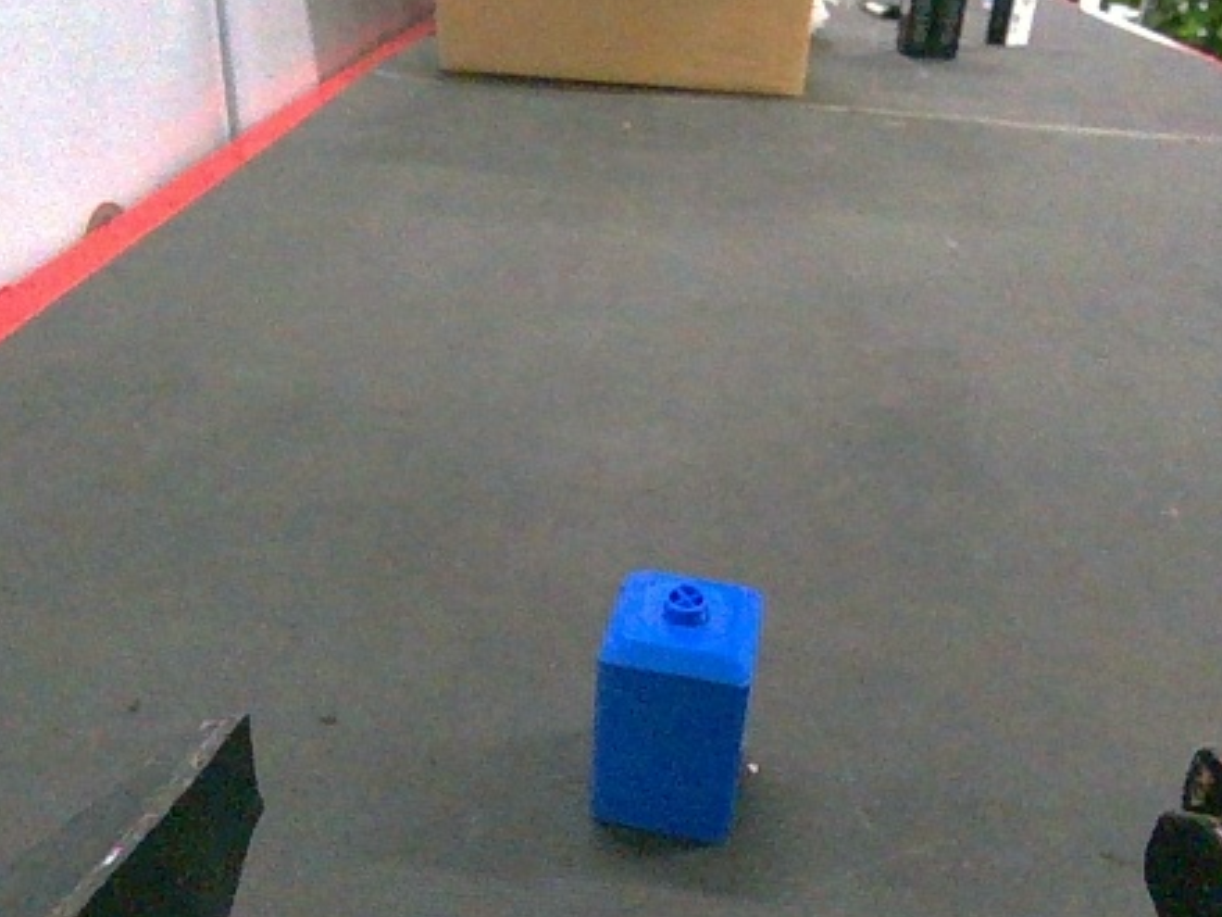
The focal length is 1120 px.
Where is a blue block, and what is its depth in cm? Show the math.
Pixel: (679, 707)
Endpoints: (594, 696), (746, 717)
Size in pixels = sqrt((746 - 594)**2 + (717 - 696)**2) = 153 px
True size ~ 4.6 cm
Depth = focal length * true size / size in pixels = 1120 * 4.6 / 153 = 33.7 cm
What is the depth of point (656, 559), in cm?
49.5
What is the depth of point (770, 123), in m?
1.256
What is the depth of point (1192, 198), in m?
1.073
